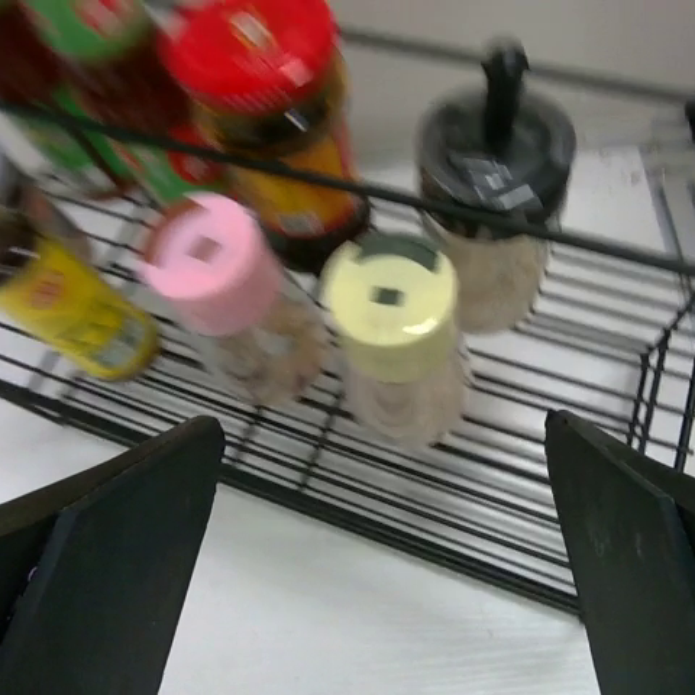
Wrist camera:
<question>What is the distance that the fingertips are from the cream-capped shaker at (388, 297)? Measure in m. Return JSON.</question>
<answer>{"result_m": 0.060}</answer>
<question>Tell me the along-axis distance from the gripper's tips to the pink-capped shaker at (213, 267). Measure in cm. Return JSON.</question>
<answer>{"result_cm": 7.5}</answer>
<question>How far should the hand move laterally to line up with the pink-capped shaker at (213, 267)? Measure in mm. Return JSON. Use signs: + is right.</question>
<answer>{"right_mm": -63}</answer>
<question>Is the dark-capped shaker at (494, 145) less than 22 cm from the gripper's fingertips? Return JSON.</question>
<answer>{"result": true}</answer>
